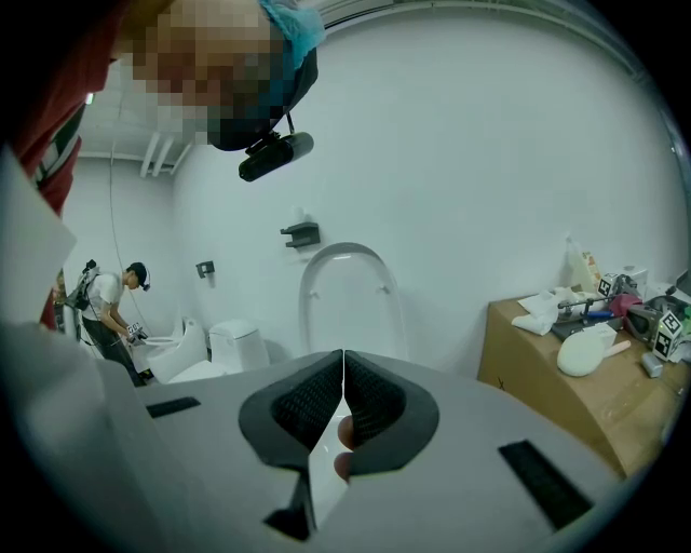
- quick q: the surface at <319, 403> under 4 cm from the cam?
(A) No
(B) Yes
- A
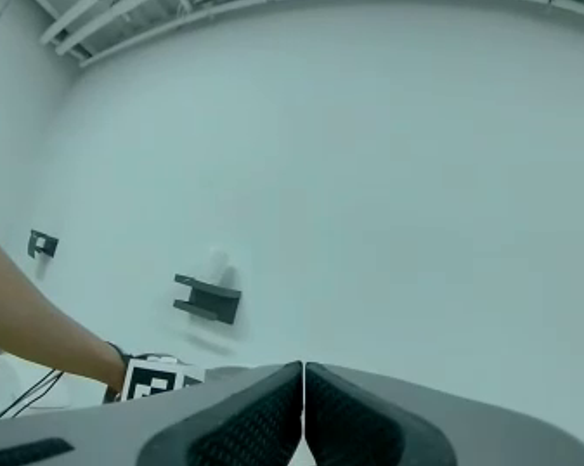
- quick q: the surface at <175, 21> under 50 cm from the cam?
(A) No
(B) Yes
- A
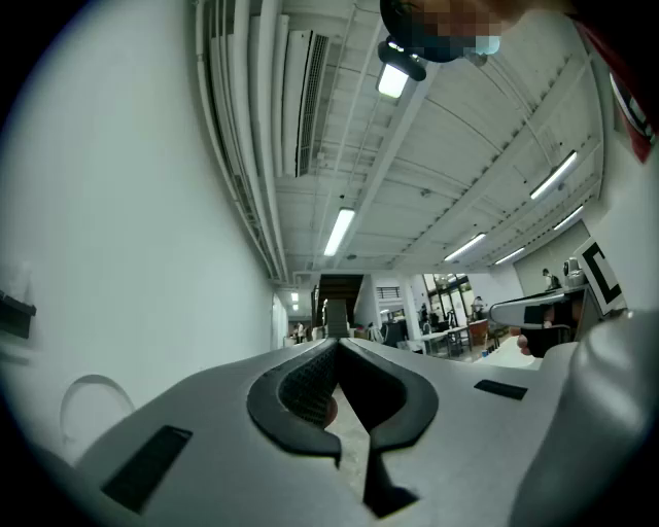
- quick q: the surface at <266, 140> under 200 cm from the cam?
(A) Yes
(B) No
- A
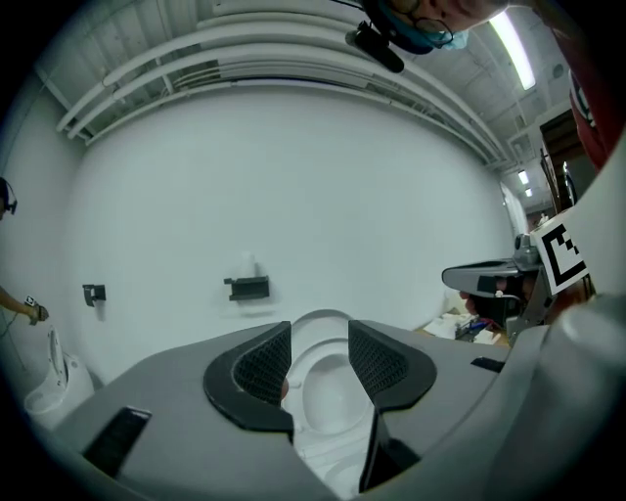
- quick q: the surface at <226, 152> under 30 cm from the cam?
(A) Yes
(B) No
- B
